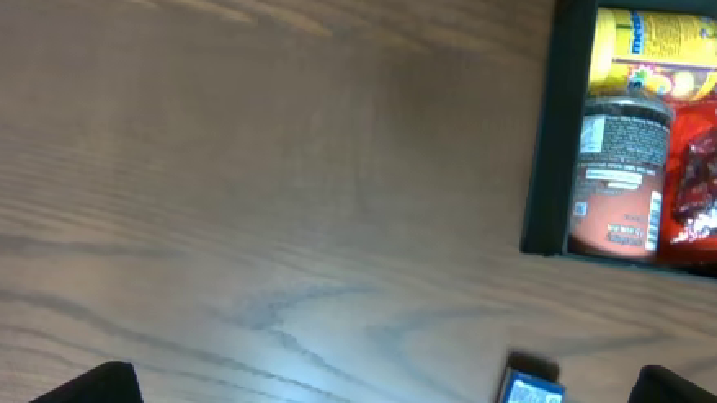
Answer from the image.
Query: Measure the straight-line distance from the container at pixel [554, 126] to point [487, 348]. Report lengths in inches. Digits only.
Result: 7
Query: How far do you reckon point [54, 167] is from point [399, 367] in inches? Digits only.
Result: 12
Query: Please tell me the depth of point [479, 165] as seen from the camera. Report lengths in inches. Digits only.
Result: 15
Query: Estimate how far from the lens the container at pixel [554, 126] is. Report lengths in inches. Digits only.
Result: 14
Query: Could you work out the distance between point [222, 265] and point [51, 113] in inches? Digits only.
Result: 7
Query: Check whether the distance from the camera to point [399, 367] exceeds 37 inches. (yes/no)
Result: No
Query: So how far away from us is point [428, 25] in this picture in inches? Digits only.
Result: 16
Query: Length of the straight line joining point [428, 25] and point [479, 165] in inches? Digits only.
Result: 4
